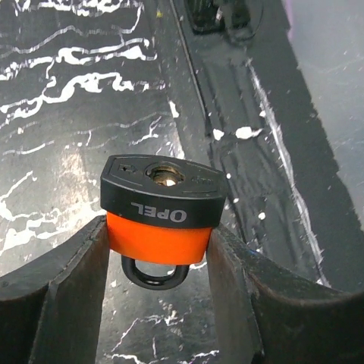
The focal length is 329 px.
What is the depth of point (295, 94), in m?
0.363
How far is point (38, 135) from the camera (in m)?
0.346
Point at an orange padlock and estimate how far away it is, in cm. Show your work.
Location: (158, 231)
Opposite edges: (107, 222), (219, 222)
Size in pixels = 219 − 107 = 112 px
Physical size ≈ 4.4 cm
Distance = focal length × physical size / size in pixels = 329 × 4.4 / 112 = 12.9 cm
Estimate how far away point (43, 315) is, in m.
0.065
